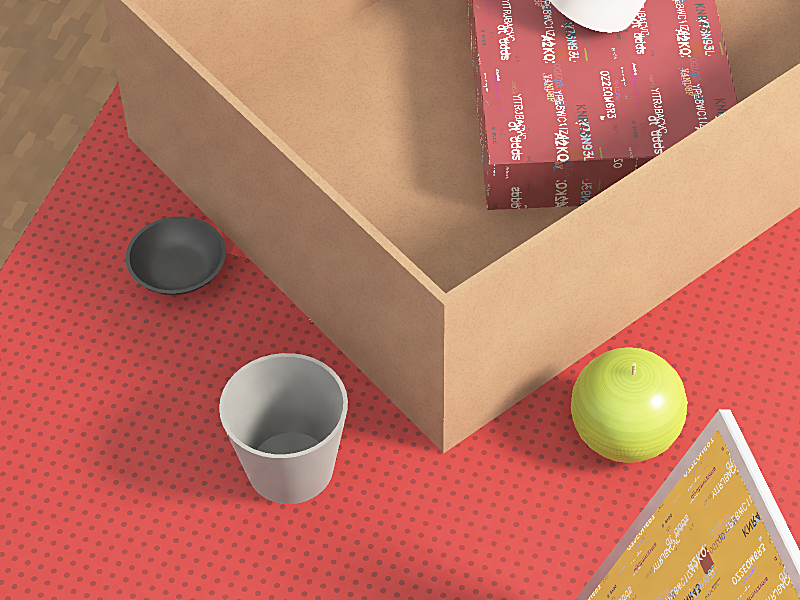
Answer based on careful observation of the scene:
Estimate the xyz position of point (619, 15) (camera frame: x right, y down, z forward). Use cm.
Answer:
(17.3, -22.5, 147.9)

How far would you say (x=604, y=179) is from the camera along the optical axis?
1443 millimetres

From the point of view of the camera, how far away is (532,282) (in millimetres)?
1254

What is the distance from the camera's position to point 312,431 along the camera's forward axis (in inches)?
52.33

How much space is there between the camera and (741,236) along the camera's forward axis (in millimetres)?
1430

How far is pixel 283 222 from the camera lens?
52.97 inches

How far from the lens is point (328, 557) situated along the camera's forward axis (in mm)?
1277

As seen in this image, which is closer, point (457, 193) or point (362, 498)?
point (362, 498)

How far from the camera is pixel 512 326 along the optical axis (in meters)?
1.275

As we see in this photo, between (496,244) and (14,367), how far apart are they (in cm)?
37.6

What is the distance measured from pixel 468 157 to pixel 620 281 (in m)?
0.215

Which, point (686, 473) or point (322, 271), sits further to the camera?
point (322, 271)

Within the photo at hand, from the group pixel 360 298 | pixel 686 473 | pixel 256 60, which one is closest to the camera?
pixel 686 473

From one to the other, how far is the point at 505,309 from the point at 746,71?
1.384 ft

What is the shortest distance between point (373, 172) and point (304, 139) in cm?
6.7

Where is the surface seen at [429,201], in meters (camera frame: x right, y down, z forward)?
(0.023, -0.077, 1.472)

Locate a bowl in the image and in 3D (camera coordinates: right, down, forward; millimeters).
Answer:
(175, 255), at (-173, -34, 1440)

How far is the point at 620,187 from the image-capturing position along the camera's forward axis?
49.41 inches
